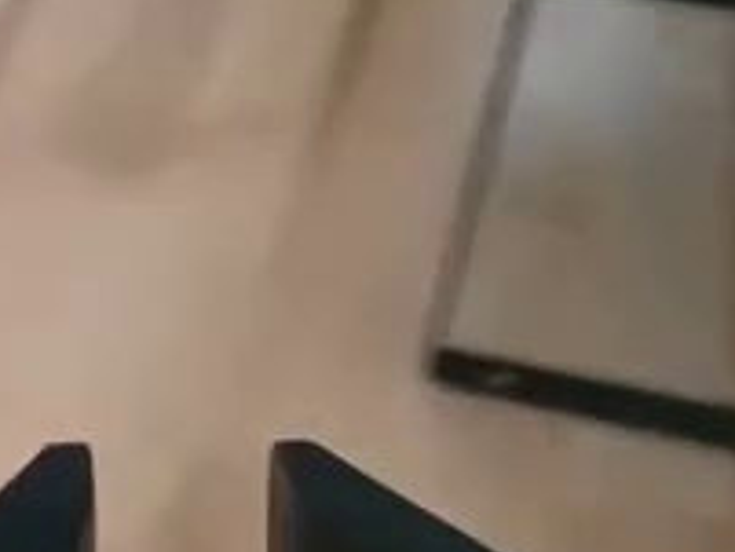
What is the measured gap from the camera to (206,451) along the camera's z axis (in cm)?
31.4

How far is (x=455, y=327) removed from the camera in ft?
1.19

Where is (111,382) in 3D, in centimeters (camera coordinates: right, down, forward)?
(-7.2, 3.0, 32.7)

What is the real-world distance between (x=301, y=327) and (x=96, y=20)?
0.602ft

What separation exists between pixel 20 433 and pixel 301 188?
0.449 feet

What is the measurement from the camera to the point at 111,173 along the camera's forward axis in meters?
0.40

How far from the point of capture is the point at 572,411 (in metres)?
0.34

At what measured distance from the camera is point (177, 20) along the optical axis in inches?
18.56

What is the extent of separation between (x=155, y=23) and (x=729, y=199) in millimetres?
216

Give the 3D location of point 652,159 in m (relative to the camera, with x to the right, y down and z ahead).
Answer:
(0.093, -0.040, 0.440)

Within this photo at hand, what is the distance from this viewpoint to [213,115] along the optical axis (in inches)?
16.75

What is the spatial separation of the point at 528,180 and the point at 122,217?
138mm

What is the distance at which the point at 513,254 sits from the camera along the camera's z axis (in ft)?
1.29

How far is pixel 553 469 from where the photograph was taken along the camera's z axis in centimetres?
32.9

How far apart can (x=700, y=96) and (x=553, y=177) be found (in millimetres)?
82

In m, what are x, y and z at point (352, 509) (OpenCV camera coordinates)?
(-0.001, 0.018, 0.091)

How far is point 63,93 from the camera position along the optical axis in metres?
0.43
